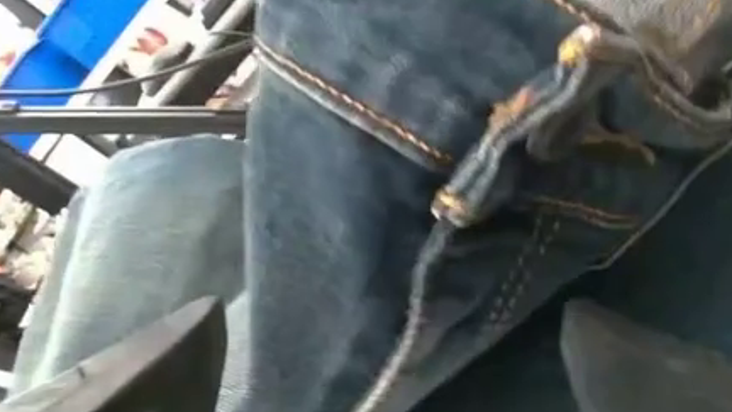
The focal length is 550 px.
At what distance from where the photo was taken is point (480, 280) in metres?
0.124

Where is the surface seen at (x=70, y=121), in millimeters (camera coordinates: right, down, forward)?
(-287, -82, 521)

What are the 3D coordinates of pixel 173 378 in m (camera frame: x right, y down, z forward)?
(-0.031, 0.028, 0.086)

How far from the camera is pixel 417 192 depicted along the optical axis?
11.6cm

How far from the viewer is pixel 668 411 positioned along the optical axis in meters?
0.083

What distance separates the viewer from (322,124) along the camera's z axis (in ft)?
0.392

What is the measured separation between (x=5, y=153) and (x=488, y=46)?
0.562m

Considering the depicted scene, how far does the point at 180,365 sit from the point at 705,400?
7.8cm

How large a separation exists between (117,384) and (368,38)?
7.9cm

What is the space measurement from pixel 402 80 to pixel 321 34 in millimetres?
20

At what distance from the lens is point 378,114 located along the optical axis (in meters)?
0.114

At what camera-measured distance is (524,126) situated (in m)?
0.104

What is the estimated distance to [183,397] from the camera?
0.296ft

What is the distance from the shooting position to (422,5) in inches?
4.32

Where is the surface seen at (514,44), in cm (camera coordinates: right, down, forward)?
(2.8, -3.1, 10.7)

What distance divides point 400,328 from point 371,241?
0.073 ft

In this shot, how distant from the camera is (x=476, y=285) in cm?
12.5

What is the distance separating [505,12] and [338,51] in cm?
3.4
